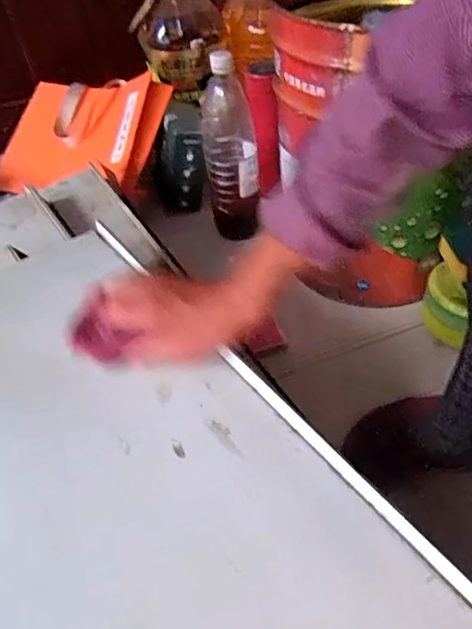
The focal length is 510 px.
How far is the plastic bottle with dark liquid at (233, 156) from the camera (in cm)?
79.1
